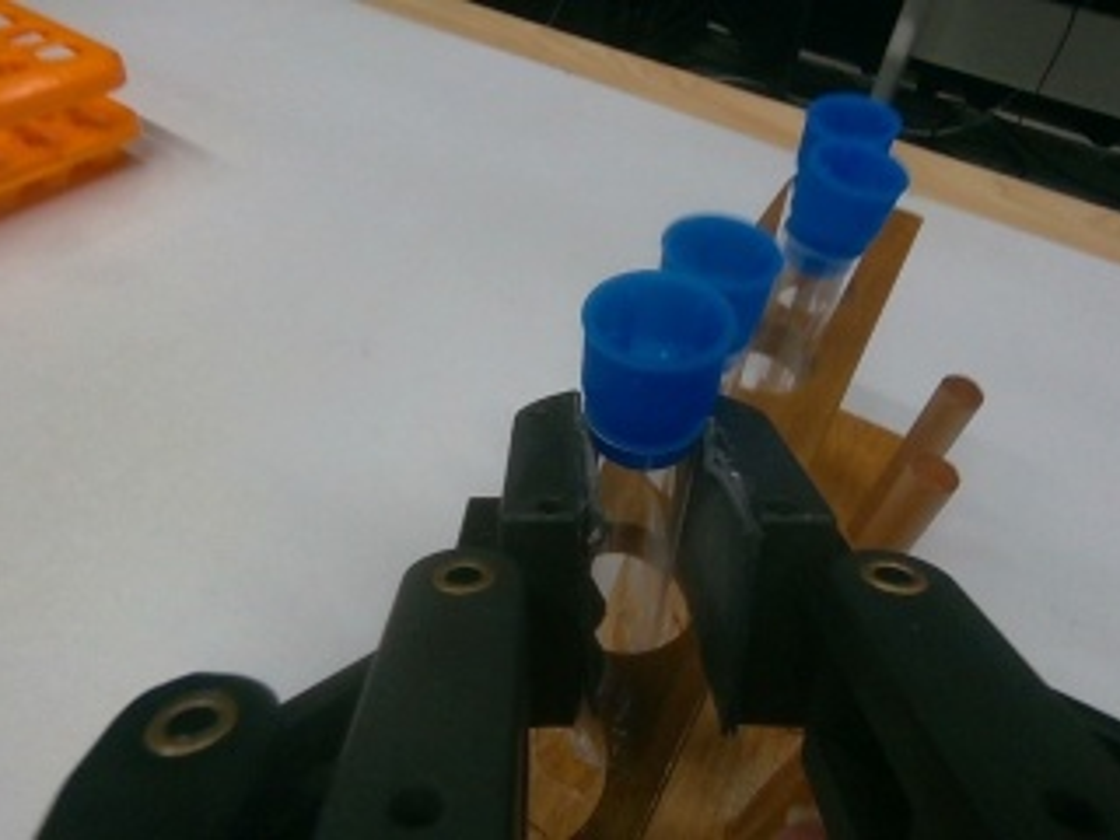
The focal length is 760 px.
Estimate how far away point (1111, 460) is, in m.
0.253
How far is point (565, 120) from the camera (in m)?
0.395
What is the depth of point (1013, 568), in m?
0.220
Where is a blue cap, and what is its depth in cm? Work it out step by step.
Pixel: (656, 316)
Edges: (658, 274), (658, 467)
Apparent size = 467 - 274 = 193 px
Actual size ≈ 2.0 cm
Depth = focal length · actual size / apparent size = 760 · 2.0 / 193 = 7.9 cm
